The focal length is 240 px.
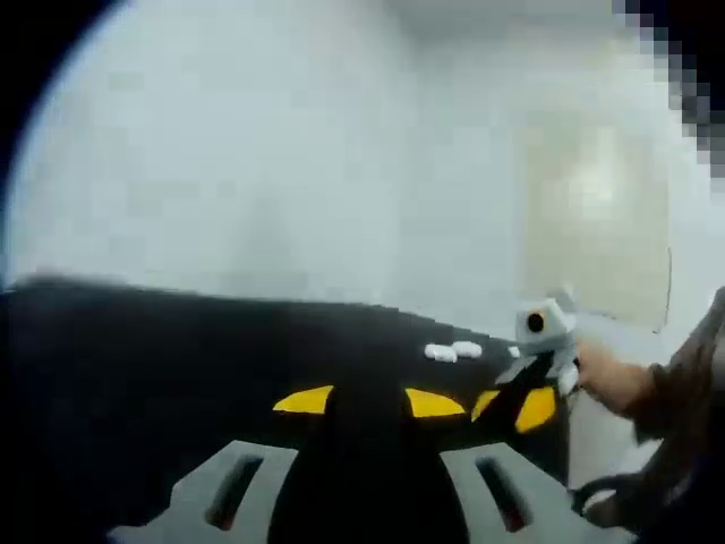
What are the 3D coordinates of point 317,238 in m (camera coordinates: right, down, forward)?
(-0.161, -0.123, 0.714)

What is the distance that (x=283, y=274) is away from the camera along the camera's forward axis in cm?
65.5

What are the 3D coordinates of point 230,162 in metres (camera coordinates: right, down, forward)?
(-0.346, -0.287, 0.469)

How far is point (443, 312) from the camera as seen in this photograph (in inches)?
33.17

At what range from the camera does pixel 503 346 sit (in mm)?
578

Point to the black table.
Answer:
(159, 362)

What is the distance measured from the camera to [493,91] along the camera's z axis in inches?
27.96

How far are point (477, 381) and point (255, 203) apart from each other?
0.621 metres

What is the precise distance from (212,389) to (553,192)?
94.3 centimetres

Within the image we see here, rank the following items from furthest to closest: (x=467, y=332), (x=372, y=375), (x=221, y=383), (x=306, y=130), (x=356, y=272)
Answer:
(x=356, y=272)
(x=467, y=332)
(x=306, y=130)
(x=372, y=375)
(x=221, y=383)

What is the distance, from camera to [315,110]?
1.957 feet

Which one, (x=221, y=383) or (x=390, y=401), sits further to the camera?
(x=390, y=401)

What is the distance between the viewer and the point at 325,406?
0.089 m

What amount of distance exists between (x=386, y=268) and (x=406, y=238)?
147 millimetres

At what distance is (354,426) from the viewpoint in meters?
0.170

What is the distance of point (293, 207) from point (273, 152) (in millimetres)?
172

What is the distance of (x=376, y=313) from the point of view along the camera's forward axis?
777 millimetres

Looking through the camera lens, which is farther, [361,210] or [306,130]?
[361,210]
